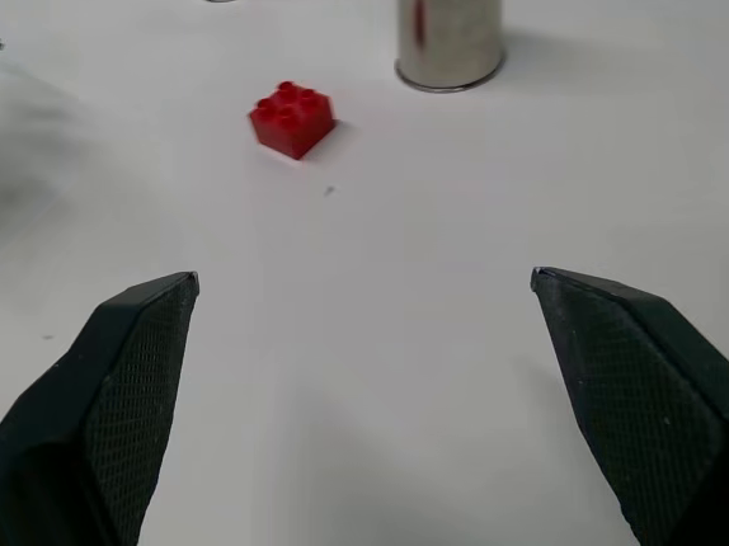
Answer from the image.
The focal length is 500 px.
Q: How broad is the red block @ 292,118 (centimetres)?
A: Roughly 3.9 centimetres.
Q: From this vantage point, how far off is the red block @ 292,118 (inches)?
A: Depth: 9.5 inches.
